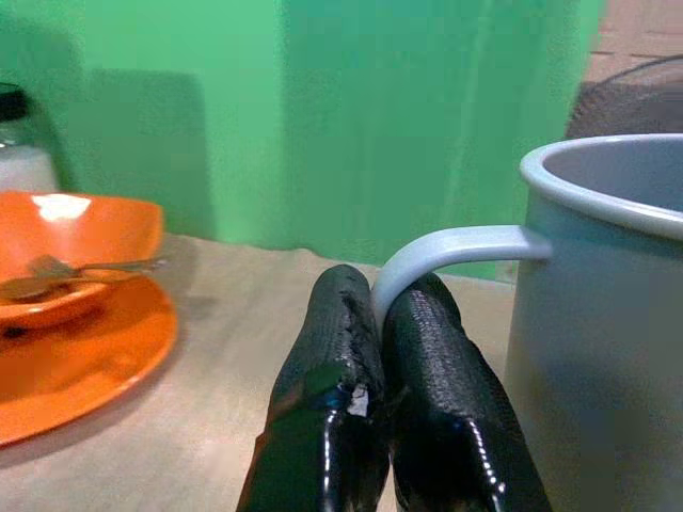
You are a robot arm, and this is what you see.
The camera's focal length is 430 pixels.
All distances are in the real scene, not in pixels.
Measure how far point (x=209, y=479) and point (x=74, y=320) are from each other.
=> roughly 168 millimetres
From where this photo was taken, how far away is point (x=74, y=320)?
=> roughly 319 millimetres
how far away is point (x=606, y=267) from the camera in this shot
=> roughly 76 millimetres
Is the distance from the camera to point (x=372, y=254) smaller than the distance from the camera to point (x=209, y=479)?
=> no
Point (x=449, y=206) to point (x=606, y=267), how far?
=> roughly 337 millimetres
